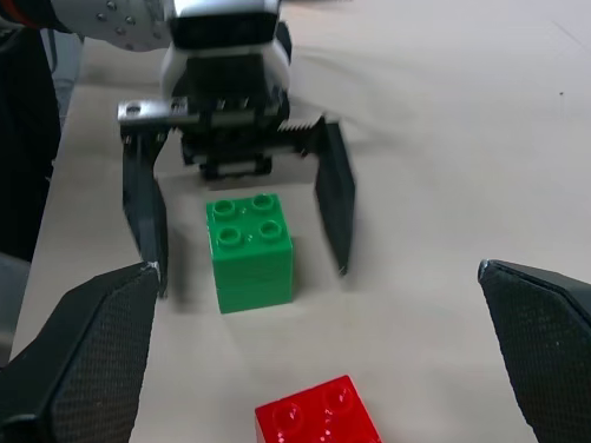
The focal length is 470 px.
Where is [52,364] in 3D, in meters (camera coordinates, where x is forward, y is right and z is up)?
(0.060, -0.032, -0.019)

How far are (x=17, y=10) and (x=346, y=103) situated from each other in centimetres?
19.6

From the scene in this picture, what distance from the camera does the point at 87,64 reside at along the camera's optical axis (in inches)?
12.79

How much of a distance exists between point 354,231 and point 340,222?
0.02 metres

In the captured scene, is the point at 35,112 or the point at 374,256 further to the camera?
the point at 35,112

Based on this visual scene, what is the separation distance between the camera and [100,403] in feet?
0.22

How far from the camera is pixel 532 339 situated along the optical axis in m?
0.08

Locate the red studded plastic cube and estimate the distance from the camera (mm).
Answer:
[324,440], 129 mm

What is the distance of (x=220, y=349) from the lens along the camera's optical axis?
18.4cm

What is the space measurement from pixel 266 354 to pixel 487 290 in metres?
0.11

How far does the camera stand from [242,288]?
0.608ft

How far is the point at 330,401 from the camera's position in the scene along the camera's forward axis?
0.14m

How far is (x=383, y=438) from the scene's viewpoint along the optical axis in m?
0.16

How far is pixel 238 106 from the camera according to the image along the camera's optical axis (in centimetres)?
20.2

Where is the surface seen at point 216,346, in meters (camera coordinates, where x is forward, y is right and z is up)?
(0.185, -0.032, -0.050)

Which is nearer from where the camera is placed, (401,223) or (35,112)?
(401,223)

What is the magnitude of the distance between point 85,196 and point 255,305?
4.44 inches

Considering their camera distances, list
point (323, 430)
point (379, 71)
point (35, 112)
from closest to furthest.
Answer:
1. point (323, 430)
2. point (379, 71)
3. point (35, 112)
